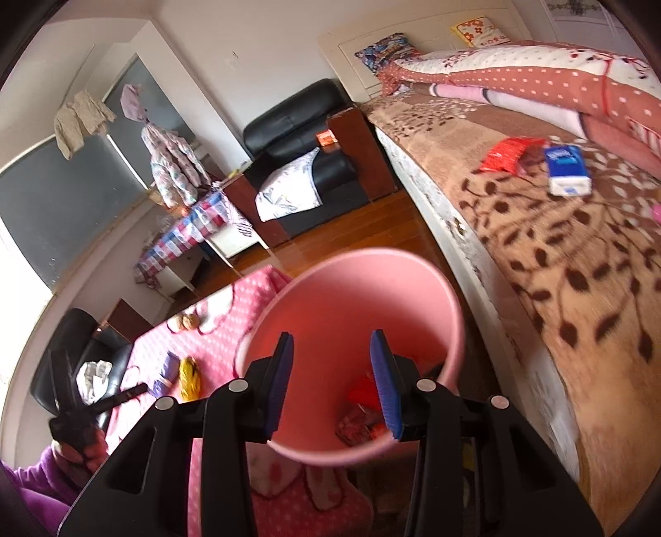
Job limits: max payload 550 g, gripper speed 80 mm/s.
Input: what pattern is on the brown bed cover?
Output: It has a dark leaf and branch pattern.
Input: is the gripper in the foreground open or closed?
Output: Open, jaws apart
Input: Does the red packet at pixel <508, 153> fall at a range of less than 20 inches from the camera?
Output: yep
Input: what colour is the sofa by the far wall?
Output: The sofa is black.
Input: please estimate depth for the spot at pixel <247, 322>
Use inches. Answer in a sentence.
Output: The camera is 13.8 inches from the spot at pixel <247, 322>.
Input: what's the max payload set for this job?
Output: The max payload is 550 g.
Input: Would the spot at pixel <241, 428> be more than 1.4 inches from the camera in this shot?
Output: yep
